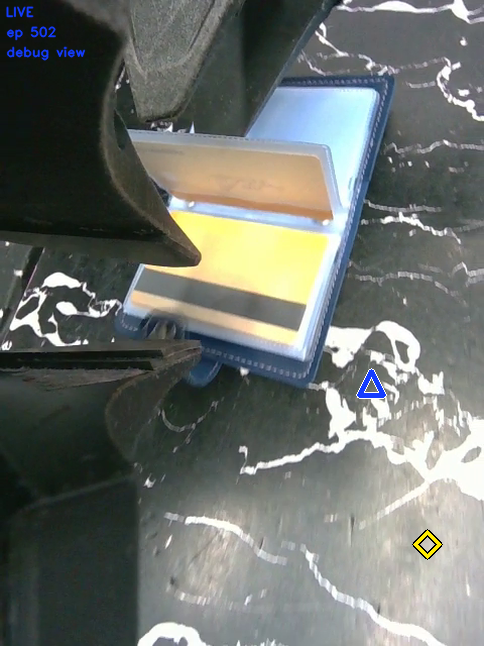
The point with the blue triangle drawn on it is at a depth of 16.3 centimeters.
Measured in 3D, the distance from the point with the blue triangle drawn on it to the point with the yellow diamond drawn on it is 6.1 centimeters.
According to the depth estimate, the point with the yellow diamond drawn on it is 14.1 centimeters from the camera.
